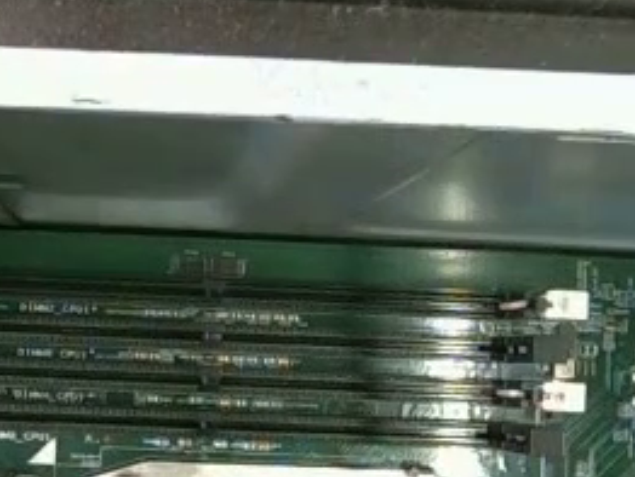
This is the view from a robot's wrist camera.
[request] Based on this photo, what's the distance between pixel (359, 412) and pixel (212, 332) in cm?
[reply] 3.9 cm
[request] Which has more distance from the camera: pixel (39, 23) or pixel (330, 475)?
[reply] Pixel (330, 475)
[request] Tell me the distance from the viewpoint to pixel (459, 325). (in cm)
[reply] 23.5 cm
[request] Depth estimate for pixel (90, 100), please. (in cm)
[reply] 7.9 cm
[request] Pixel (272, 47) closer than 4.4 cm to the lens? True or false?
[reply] False
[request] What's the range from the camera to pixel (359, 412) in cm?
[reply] 22.9 cm
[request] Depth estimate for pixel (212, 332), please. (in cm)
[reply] 22.4 cm
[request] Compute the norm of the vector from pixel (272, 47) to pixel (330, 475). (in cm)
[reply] 16.1 cm
